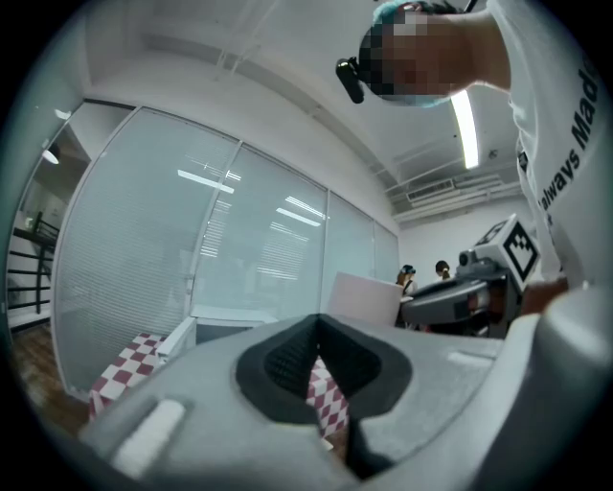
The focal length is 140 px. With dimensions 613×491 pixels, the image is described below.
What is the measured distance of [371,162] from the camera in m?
2.643

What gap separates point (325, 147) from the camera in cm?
198.7

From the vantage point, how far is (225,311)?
87.1cm

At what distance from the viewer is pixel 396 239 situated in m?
3.090

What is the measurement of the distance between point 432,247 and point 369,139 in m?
2.625

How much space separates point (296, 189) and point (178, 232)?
118.4 centimetres

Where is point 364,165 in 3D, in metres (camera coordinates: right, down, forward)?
(1.169, -1.648, 2.661)

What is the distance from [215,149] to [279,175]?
2.224 ft

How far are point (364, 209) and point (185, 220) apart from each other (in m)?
2.410

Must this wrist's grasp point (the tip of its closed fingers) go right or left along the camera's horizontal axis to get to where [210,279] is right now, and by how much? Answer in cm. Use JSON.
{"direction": "left", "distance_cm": 69.5}

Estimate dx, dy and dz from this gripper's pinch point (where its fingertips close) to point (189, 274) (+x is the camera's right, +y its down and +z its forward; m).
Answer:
(-0.802, 0.146, 0.689)

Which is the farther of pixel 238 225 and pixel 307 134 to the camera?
pixel 307 134

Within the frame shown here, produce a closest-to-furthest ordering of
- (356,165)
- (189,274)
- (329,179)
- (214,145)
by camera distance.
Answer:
(189,274) < (214,145) < (329,179) < (356,165)

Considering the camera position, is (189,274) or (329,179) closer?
(189,274)

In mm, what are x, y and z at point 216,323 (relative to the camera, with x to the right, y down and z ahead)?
(-504, 436, 666)

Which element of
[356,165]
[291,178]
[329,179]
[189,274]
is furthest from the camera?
[356,165]

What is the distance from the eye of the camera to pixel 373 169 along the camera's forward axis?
2784 mm

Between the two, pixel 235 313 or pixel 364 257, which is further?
pixel 364 257

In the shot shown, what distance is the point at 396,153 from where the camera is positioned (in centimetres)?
218.6

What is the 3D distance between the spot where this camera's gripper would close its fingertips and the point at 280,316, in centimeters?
125.9

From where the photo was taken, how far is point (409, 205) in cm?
307.1

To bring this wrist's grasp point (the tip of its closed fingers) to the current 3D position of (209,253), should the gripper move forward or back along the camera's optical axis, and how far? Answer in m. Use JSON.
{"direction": "forward", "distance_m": 0.809}

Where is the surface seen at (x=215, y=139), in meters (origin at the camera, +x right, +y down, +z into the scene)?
(-0.864, -0.993, 1.045)

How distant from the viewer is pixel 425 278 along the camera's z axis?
8.520ft

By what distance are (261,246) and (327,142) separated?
2.001 meters

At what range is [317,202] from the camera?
66.71 inches

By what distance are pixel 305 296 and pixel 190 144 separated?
1786 millimetres
